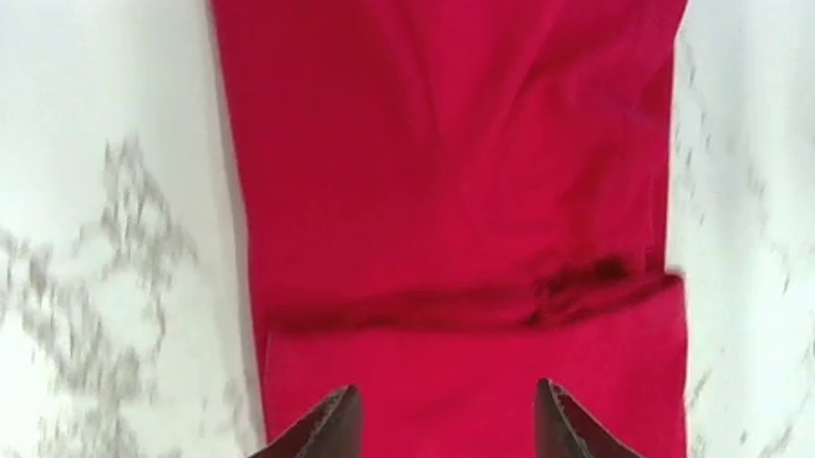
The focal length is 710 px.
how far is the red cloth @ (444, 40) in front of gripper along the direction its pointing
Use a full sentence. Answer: Looking down the gripper's axis, the fingertips are behind the red cloth @ (444, 40) by 16.9 cm.
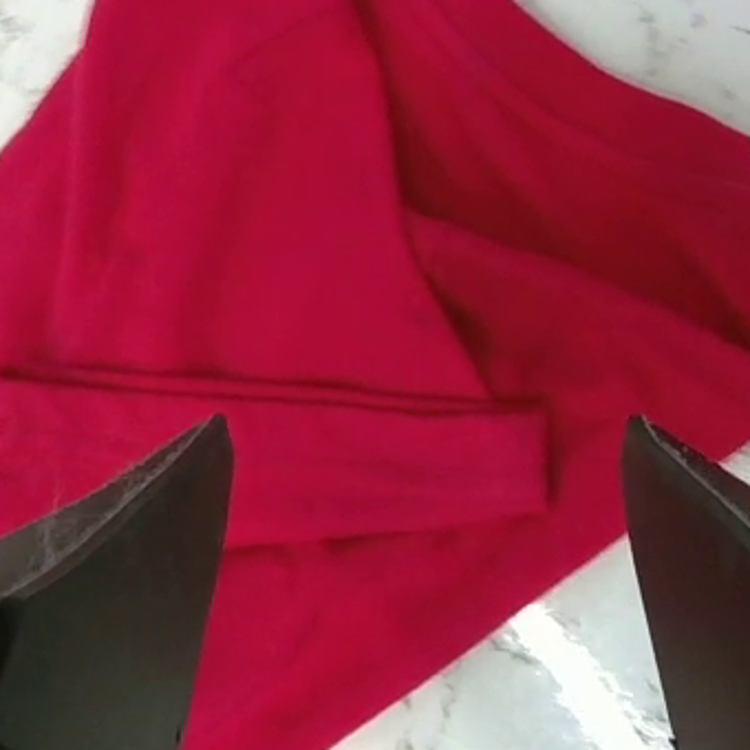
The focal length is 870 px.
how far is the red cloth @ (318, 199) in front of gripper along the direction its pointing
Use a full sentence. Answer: Looking down the gripper's axis, the fingertips are behind the red cloth @ (318, 199) by 10.3 cm.
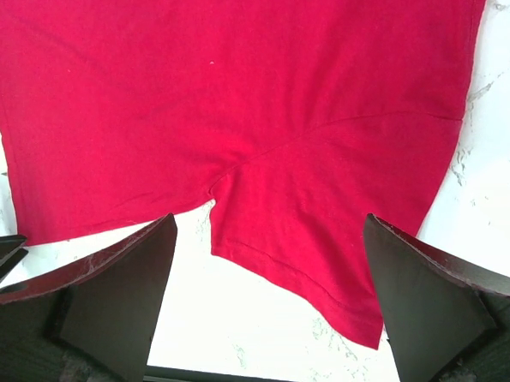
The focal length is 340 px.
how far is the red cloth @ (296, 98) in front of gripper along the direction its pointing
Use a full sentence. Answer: Looking down the gripper's axis, the fingertips are behind the red cloth @ (296, 98) by 13.5 cm.
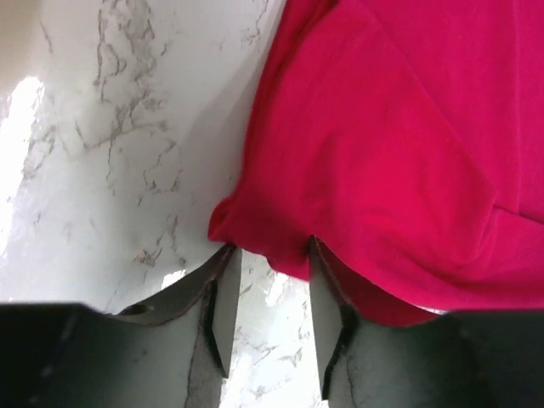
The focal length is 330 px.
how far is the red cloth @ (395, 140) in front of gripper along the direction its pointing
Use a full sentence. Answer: Looking down the gripper's axis, the fingertips are behind the red cloth @ (395, 140) by 5.1 cm.
